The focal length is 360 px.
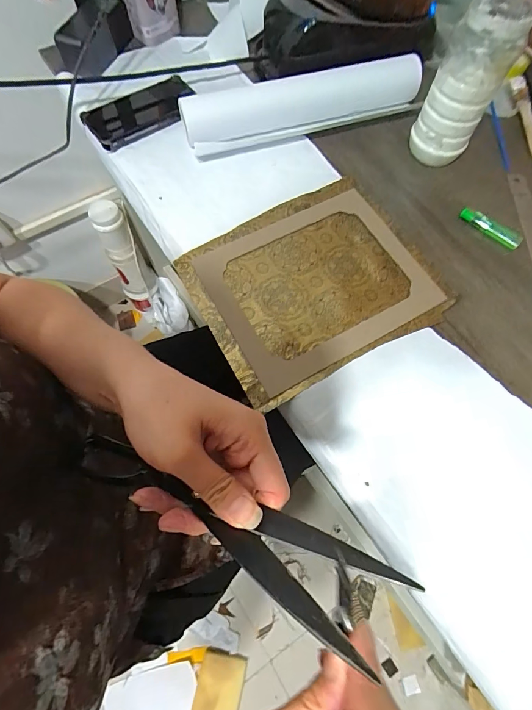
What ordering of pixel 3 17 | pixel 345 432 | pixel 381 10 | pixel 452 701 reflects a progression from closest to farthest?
pixel 345 432
pixel 381 10
pixel 3 17
pixel 452 701

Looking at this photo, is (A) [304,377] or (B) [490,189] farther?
(B) [490,189]

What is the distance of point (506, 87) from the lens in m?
0.529

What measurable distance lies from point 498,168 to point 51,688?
69.3 centimetres

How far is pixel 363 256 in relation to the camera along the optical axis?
449 millimetres

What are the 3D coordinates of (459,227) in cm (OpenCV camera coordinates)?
(25.4, -16.8, 46.8)

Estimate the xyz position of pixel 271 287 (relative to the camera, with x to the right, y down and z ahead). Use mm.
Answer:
(6, -82, 435)

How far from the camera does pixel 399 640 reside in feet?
2.879

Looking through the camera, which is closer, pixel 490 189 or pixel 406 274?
pixel 406 274

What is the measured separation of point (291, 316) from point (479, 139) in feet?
1.345

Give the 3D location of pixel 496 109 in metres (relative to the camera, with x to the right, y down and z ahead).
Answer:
(0.355, -0.378, 0.546)

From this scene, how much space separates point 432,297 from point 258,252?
0.221m

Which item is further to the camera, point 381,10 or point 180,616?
point 381,10

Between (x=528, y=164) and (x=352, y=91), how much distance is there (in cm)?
27.3

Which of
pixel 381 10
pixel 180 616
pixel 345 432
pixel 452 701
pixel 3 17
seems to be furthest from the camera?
pixel 452 701

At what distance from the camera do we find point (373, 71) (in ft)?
1.634

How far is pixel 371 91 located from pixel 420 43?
0.165 m

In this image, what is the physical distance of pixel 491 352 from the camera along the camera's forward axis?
1.347ft

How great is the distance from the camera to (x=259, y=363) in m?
0.400

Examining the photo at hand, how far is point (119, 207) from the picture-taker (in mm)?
928

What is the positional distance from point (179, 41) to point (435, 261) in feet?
1.802

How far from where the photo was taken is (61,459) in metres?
0.259

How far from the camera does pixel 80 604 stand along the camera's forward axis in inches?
8.61
